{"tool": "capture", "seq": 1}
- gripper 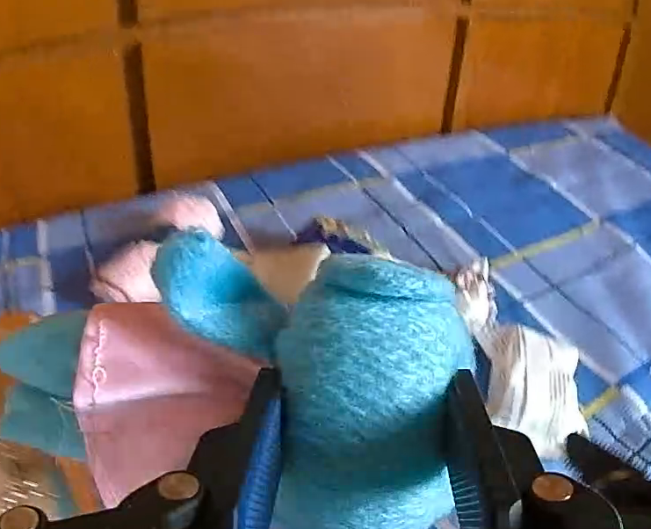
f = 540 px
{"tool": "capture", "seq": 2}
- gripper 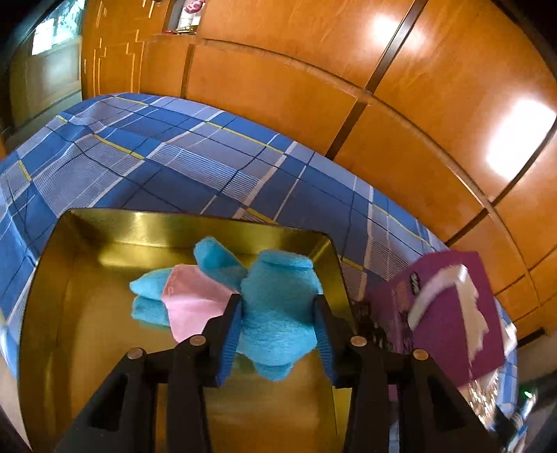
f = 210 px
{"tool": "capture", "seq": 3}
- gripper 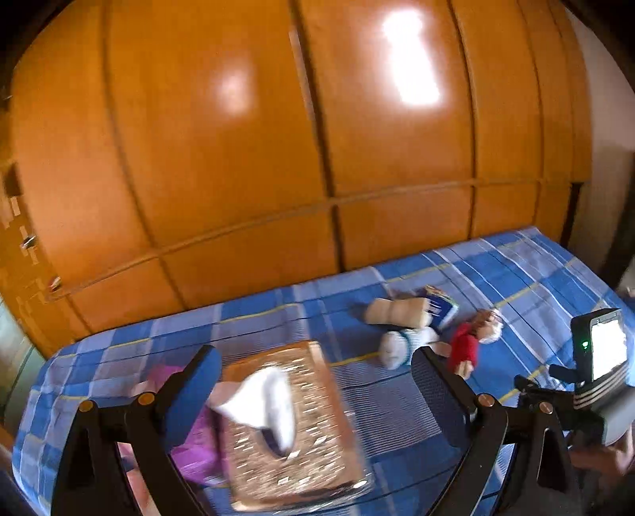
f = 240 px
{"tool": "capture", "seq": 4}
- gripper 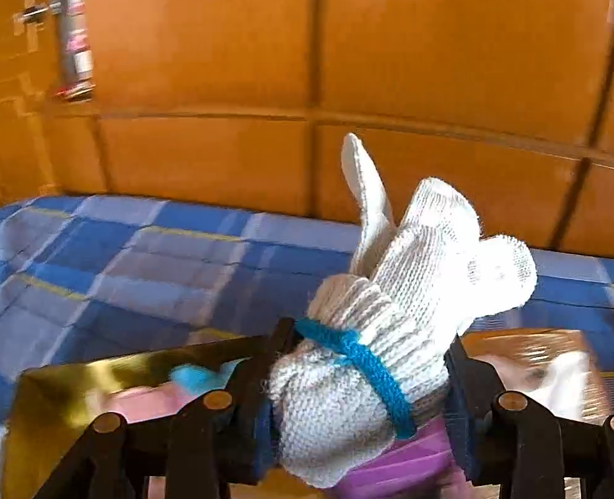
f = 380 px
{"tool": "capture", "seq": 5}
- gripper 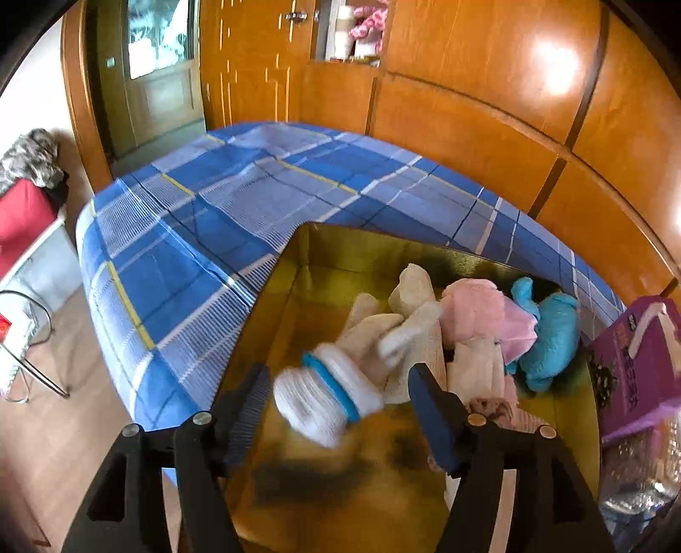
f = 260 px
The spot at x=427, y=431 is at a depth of 8.0 centimeters.
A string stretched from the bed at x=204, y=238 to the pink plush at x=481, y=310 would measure 27.8 centimeters.
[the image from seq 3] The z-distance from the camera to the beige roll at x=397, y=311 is 36.3 centimeters.
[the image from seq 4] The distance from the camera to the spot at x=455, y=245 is 11.1 centimeters.
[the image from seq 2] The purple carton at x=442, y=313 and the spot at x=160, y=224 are 23.0 centimeters apart.
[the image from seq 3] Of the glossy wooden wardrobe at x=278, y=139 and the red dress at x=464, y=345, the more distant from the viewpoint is the glossy wooden wardrobe.
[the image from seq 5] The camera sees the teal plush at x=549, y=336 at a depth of 16.3 centimeters.
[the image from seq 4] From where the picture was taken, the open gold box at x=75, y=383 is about 31.2 centimeters away.
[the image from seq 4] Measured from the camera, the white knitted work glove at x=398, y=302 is 9.8 centimeters away.
